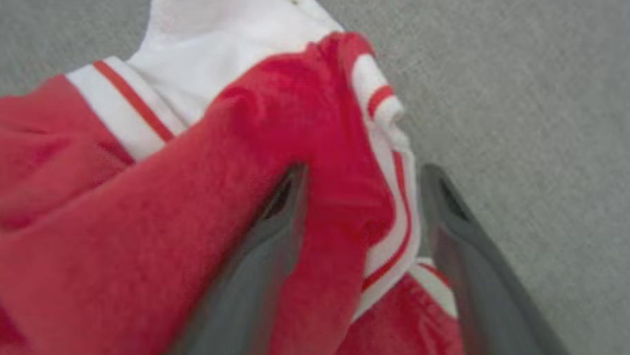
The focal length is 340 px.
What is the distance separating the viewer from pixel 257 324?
0.238 feet

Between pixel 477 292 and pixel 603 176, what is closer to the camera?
pixel 477 292

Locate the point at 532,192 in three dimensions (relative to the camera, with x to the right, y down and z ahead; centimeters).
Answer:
(9.6, 0.7, 13.8)

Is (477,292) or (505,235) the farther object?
(505,235)

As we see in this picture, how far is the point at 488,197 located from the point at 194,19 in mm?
138

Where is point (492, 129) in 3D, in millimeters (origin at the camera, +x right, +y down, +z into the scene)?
(79, -21, 140)

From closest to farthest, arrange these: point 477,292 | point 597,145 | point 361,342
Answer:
point 477,292 < point 361,342 < point 597,145

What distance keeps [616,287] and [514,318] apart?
12.8 centimetres

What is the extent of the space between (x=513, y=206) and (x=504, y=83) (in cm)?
5.6

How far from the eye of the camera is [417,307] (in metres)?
0.125

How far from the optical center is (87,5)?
137mm

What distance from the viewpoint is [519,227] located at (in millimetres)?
137

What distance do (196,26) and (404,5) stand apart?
0.087m

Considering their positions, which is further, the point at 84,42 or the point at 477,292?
the point at 84,42

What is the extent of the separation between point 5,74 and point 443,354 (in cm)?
19.6

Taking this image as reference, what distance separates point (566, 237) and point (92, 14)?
218mm

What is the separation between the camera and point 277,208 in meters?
0.092

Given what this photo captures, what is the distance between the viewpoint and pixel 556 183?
140 mm

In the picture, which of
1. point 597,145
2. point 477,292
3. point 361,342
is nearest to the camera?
point 477,292

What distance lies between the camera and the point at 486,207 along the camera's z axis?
0.136 m

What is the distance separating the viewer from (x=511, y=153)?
13.9 centimetres

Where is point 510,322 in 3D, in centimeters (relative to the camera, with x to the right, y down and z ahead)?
(3.7, 2.7, 6.1)

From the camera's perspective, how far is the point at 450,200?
8.6 centimetres
